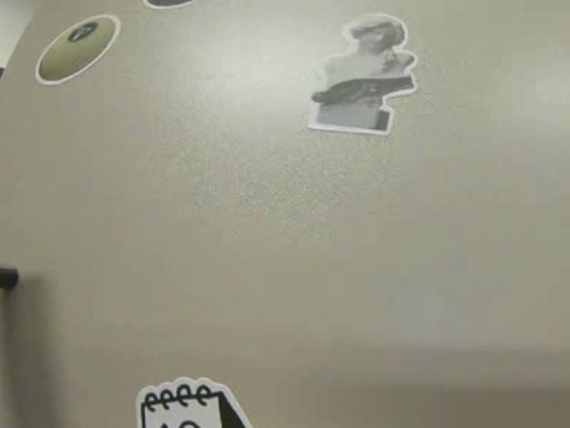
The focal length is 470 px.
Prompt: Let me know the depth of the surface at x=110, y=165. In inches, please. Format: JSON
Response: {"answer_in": 6.7}

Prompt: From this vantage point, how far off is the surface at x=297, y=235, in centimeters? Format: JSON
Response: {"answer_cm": 14.6}

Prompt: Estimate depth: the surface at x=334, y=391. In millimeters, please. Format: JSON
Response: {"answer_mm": 126}

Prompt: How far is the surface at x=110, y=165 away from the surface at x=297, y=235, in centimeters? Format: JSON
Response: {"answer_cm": 8.4}

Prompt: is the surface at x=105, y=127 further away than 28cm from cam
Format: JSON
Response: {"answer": false}

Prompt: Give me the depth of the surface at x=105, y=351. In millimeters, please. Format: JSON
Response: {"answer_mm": 142}

